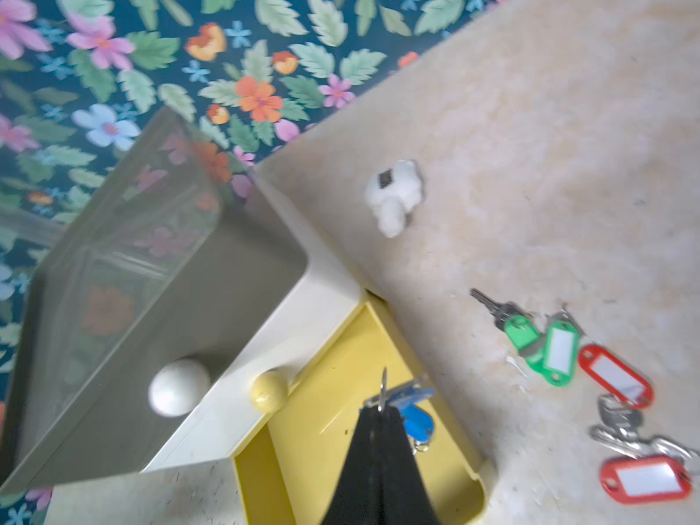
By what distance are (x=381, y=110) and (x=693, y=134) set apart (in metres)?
0.35

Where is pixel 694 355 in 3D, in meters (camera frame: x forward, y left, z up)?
(0.188, -0.240, -0.060)

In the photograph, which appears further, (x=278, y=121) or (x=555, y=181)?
(x=278, y=121)

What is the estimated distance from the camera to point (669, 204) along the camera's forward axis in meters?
0.22

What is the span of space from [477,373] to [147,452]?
25.8 centimetres

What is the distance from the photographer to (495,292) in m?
0.27

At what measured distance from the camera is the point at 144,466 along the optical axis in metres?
0.22

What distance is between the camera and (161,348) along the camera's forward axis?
0.590 feet

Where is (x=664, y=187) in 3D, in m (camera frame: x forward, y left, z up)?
(0.226, -0.264, 0.058)

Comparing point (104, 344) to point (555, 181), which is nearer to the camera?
point (104, 344)

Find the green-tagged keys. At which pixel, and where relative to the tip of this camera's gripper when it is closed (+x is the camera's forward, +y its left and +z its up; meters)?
(558, 347), offset (0.130, -0.160, -0.015)

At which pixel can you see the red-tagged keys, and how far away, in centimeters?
(616, 374), 20.4 centimeters

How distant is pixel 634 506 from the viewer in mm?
182

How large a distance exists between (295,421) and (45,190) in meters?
0.71

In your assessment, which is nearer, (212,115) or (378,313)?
(378,313)

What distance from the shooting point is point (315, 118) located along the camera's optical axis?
1.800ft

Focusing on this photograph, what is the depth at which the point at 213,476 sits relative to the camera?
382mm

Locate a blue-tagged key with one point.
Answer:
[410,393]

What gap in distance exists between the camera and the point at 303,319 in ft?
0.77

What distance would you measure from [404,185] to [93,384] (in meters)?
0.30
